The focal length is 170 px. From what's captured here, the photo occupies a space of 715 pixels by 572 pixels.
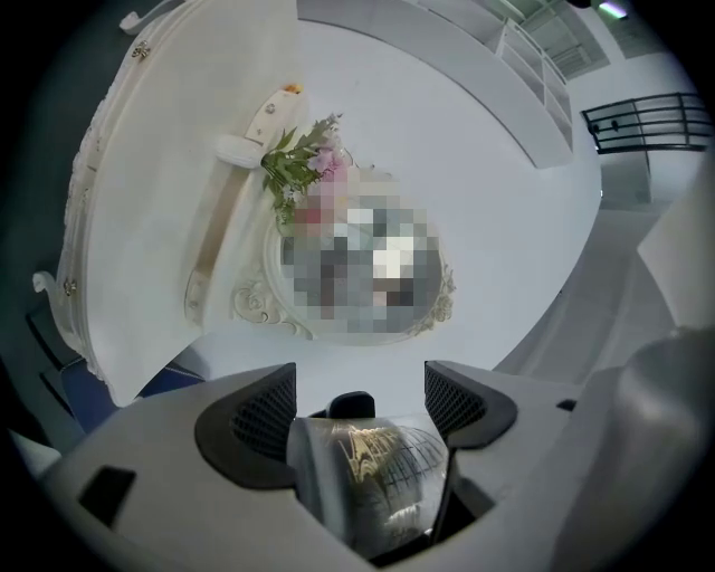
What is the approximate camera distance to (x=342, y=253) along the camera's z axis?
54.4 centimetres

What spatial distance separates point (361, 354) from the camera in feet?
2.035

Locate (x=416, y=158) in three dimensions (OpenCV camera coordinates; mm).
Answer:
(190, -419, 469)

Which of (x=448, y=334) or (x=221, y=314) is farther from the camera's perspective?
(x=448, y=334)

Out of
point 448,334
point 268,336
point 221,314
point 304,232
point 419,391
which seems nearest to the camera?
point 304,232

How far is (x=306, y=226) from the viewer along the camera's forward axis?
332 mm

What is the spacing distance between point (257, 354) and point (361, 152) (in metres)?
0.805

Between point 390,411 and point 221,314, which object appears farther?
point 390,411

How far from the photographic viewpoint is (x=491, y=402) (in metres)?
0.039

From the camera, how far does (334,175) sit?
283 mm

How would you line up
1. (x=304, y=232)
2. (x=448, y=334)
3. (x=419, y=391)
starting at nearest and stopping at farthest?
(x=304, y=232)
(x=448, y=334)
(x=419, y=391)

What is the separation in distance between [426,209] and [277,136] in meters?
0.475

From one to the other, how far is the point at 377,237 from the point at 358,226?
73 mm

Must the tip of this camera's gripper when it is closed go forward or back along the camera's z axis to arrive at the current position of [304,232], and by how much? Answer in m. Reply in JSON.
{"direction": "forward", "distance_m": 0.241}

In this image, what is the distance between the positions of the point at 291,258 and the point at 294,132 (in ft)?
1.155

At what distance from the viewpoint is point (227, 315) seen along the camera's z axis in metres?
0.495

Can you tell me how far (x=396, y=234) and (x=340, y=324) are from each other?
36.8cm

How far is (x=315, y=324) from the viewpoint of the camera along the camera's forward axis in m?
0.554

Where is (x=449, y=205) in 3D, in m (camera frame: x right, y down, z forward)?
(0.322, -0.280, 0.525)

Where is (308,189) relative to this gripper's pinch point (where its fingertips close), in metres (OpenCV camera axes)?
(-0.096, -0.219, 0.157)

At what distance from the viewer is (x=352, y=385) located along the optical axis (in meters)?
0.674

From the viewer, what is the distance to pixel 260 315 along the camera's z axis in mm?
511

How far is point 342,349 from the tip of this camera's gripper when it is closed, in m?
0.530

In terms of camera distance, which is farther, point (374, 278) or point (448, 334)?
point (448, 334)

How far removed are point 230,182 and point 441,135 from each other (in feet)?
2.356

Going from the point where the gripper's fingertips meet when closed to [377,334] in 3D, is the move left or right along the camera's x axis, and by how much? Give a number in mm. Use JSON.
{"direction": "right", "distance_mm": 57}

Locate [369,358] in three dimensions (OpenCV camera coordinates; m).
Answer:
(0.041, 0.294, 0.631)
